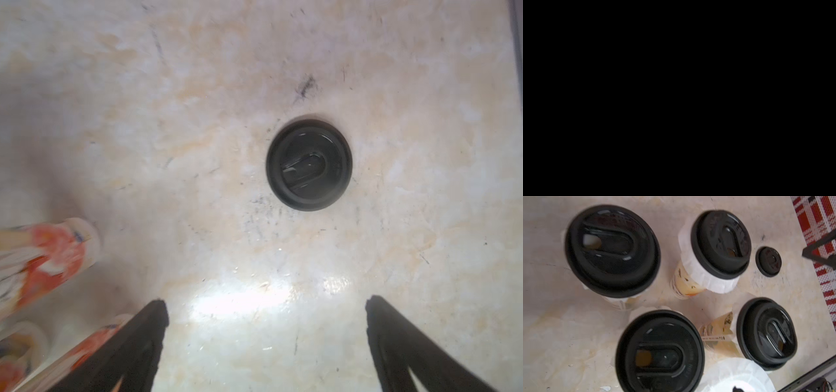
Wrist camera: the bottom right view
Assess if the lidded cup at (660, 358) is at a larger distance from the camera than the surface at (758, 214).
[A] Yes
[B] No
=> [B] No
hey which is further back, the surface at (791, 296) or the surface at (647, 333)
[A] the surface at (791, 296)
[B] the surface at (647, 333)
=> [A] the surface at (791, 296)
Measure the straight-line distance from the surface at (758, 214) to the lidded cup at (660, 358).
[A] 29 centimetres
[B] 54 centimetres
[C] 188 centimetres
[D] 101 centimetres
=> [B] 54 centimetres
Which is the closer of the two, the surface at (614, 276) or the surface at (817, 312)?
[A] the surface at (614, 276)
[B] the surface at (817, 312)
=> [A] the surface at (614, 276)
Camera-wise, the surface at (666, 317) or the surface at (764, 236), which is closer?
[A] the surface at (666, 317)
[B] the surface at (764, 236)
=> [A] the surface at (666, 317)
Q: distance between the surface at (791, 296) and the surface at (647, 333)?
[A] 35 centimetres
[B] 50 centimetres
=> [B] 50 centimetres
